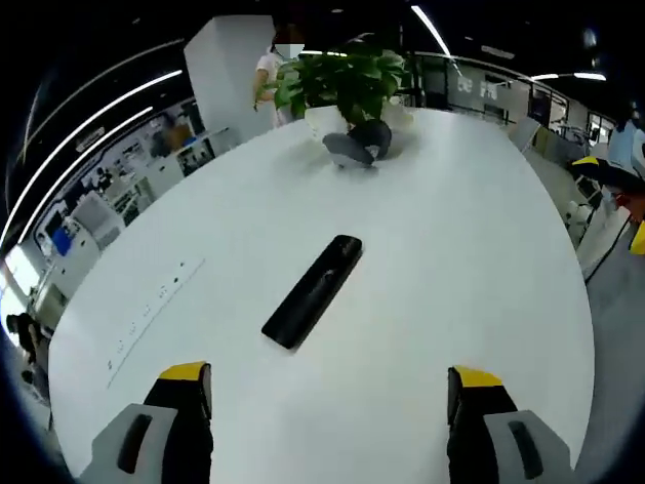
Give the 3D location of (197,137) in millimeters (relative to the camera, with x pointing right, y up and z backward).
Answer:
(-1663, 1413, -2296)

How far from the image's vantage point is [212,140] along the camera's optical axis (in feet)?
9.372

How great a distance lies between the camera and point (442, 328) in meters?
0.166

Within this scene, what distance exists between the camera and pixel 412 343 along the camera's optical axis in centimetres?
16.4

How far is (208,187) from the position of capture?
1.804 feet

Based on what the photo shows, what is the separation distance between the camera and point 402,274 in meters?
0.222

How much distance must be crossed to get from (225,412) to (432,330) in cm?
20.9

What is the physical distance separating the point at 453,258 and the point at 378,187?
19.2 cm

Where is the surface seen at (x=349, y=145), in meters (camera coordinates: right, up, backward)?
(0.048, 0.182, -0.376)

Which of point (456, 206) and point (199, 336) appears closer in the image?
point (199, 336)

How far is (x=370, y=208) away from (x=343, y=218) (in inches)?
1.83

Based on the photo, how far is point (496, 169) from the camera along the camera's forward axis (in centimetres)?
38.0

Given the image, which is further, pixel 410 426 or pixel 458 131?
pixel 458 131

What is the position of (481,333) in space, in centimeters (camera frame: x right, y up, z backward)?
(15.0, -8.3, -15.0)

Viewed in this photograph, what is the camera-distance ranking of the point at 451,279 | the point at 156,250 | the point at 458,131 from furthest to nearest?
the point at 458,131, the point at 156,250, the point at 451,279

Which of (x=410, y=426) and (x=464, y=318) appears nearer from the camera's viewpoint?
(x=410, y=426)

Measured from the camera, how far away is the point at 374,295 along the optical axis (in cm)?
20.9

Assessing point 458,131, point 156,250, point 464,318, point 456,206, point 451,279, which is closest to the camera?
point 464,318

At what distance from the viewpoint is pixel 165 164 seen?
1794mm

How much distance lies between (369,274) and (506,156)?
0.627 metres

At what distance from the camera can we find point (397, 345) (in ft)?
0.546

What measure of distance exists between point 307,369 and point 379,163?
418 millimetres

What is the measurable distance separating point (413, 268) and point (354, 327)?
0.096 m
